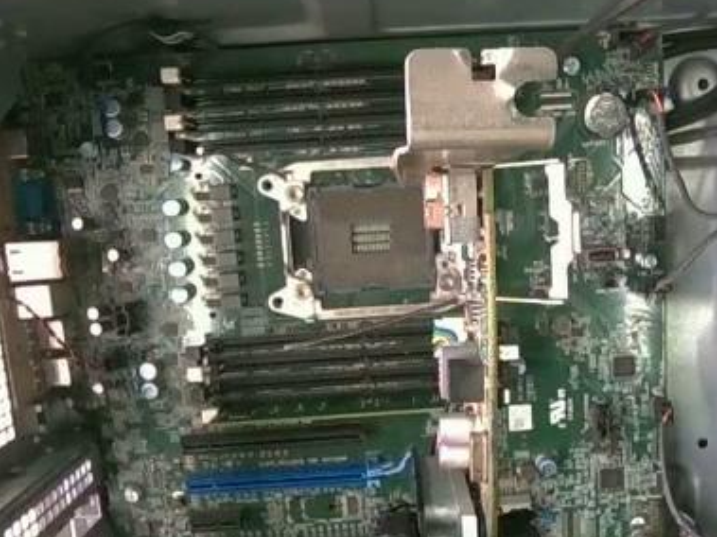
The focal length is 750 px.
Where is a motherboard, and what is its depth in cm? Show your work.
Pixel: (333, 286)
Edges: (44, 342), (661, 319)
Apparent size = √((661 - 44)² + (342 - 319)²) = 617 px
Actual size ≈ 29.7 cm
Distance = focal length × actual size / apparent size = 750 × 29.7 / 617 = 36.1 cm
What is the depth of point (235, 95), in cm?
34.2
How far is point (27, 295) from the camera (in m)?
0.330
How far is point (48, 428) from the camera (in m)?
0.350
